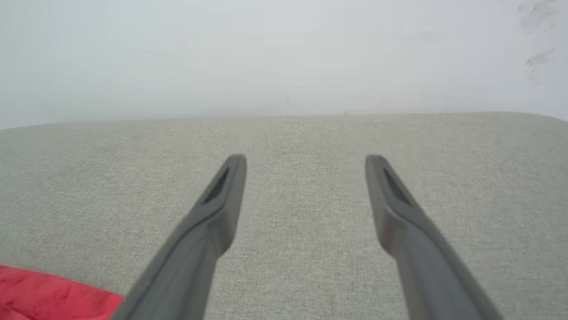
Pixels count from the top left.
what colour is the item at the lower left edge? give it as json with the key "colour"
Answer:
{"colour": "red"}
Estimate how far from the lens the point at (439, 40) is. Measure in cm.
Answer:
About 50.7 centimetres.
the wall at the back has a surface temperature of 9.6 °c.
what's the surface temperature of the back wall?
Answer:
the back wall's surface is at 9.6 °c.
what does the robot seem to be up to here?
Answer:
it's hard to be sure, but the open, empty gripper might be getting ready to handle the cloth-like item at the edge of the view.
For this image, determine the depth of the point at (271, 78). Measure in cm.
Answer:
Depth: 61.1 centimetres.
Which would the camera see as farther away: the spot at (26, 315) or the point at (383, 74)?
Answer:
The point at (383, 74).
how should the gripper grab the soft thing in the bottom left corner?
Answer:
pinch a loose fold of it gently and lift slowly so it doesn't snag or slip.
